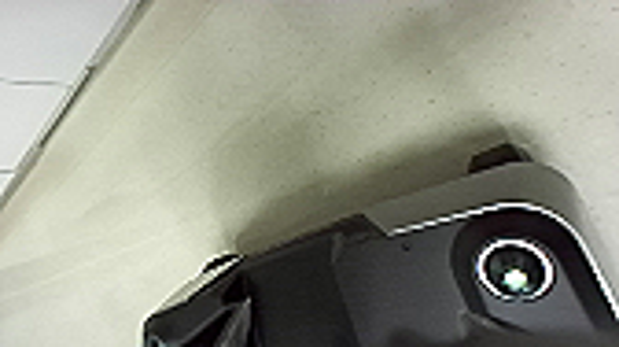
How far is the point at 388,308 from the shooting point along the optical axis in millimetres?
344

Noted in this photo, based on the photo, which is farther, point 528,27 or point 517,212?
point 528,27

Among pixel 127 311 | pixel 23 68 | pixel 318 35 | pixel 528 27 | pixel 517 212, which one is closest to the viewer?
pixel 517 212

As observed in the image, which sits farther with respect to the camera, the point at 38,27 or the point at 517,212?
the point at 38,27

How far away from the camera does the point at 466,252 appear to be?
0.983 ft

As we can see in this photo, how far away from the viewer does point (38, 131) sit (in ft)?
3.29

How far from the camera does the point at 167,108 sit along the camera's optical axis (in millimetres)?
843

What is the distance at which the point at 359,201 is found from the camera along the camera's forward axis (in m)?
0.64

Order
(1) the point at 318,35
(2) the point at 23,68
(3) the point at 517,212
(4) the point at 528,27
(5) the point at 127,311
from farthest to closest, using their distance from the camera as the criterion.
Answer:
(5) the point at 127,311 → (2) the point at 23,68 → (1) the point at 318,35 → (4) the point at 528,27 → (3) the point at 517,212

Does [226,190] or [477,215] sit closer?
[477,215]

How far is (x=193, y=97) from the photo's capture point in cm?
80.2

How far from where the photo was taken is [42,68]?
795mm

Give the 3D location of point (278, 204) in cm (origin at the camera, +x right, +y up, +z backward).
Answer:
(-6.7, -7.0, -72.9)

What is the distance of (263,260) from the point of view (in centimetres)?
49.5

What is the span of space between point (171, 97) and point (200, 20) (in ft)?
0.66

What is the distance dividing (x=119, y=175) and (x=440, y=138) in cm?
88.0

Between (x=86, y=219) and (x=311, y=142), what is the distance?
0.93 meters

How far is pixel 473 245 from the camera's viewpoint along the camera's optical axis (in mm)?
294

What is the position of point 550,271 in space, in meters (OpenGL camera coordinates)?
(0.196, -0.080, -0.268)

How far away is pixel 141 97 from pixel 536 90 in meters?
0.88

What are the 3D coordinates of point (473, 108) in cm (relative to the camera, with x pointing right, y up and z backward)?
(26.2, 10.2, -52.9)

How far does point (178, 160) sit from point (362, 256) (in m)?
0.65

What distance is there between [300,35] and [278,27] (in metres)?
0.05
